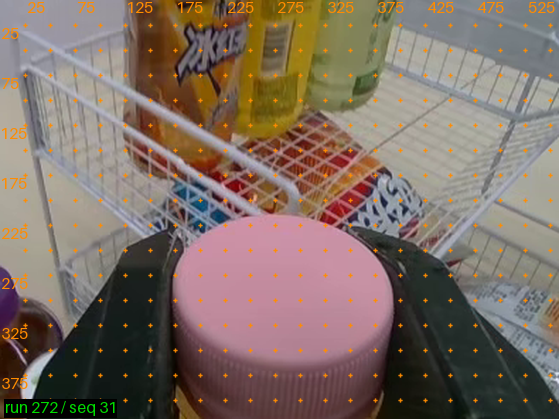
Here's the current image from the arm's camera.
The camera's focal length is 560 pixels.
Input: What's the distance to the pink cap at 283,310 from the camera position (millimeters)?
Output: 74
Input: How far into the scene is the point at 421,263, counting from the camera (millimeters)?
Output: 83
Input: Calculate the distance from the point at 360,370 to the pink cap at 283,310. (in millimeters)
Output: 12
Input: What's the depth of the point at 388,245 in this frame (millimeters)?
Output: 89
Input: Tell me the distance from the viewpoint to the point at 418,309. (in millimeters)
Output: 73
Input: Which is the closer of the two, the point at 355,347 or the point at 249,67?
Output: point at 355,347
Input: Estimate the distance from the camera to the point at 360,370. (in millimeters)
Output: 72
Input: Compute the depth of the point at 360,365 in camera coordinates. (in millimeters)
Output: 72
